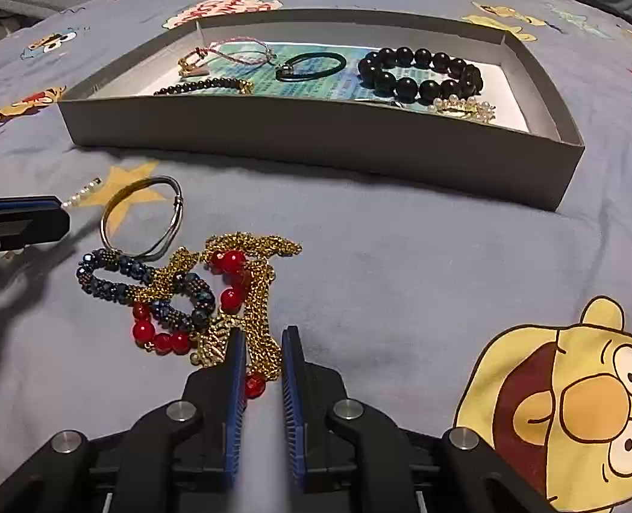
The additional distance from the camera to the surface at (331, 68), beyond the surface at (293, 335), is 13.8 cm.
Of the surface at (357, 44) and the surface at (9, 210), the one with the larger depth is the surface at (357, 44).
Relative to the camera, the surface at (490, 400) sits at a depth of 10.5 cm.
